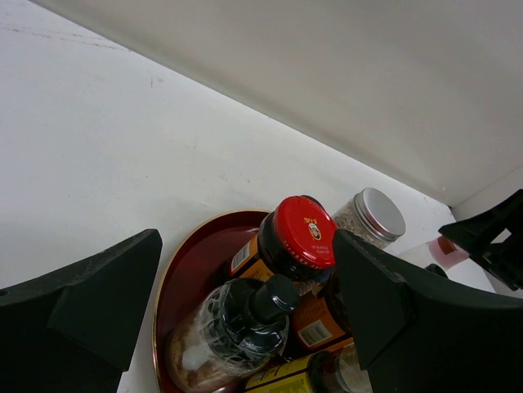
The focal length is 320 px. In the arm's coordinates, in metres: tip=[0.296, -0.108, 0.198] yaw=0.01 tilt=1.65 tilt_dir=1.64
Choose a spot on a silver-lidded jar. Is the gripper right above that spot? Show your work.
Silver-lidded jar: at (376, 214)
Where the gripper would land: (133, 356)
Error right in the picture ≈ 0.155 m
Error up in the picture ≈ 0.108 m
Picture right, in the arm's axes = (cos(yaw), sin(yaw)) = (cos(0.01), sin(0.01)) = (1.000, 0.010)
Picture up, in the arm's axes = (-sin(yaw), cos(yaw)) = (-0.010, 1.000)
Move = error right × picture right + error up × picture up = 0.155 × (1.000, 0.010) + 0.108 × (-0.010, 1.000) = (0.154, 0.110) m
Goal = tip + move = (0.296, -0.108) + (0.154, 0.110) = (0.450, 0.002) m
Length of the move = √(0.154² + 0.110²) = 0.189 m
Lined up (within 0.02 m)? 0.189 ≥ 0.02, so no
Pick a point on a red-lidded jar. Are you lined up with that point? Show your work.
Red-lidded jar: at (301, 237)
Where the gripper would land: (133, 356)
Error right in the picture ≈ 0.075 m
Error up in the picture ≈ 0.060 m
Picture right, in the arm's axes = (cos(yaw), sin(yaw)) = (cos(0.01), sin(0.01)) = (1.000, 0.010)
Picture up, in the arm's axes = (-sin(yaw), cos(yaw)) = (-0.010, 1.000)
Move = error right × picture right + error up × picture up = 0.075 × (1.000, 0.010) + 0.060 × (-0.010, 1.000) = (0.074, 0.061) m
Goal = tip + move = (0.296, -0.108) + (0.074, 0.061) = (0.370, -0.047) m
Length of the move = √(0.074² + 0.061²) = 0.096 m
Lined up (within 0.02 m)? 0.096 ≥ 0.02, so no
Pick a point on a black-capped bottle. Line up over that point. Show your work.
Black-capped bottle: at (249, 315)
Where the gripper would land: (133, 356)
Error right in the picture ≈ 0.041 m
Error up in the picture ≈ -0.002 m
Picture right, in the arm's axes = (cos(yaw), sin(yaw)) = (cos(0.01), sin(0.01)) = (1.000, 0.010)
Picture up, in the arm's axes = (-sin(yaw), cos(yaw)) = (-0.010, 1.000)
Move = error right × picture right + error up × picture up = 0.041 × (1.000, 0.010) + (-0.002) × (-0.010, 1.000) = (0.041, -0.002) m
Goal = tip + move = (0.296, -0.108) + (0.041, -0.002) = (0.337, -0.110) m
Length of the move = √(0.041² + (-0.002)²) = 0.041 m
Lined up to begin with (within 0.02 m)? 0.041 ≥ 0.02, so no
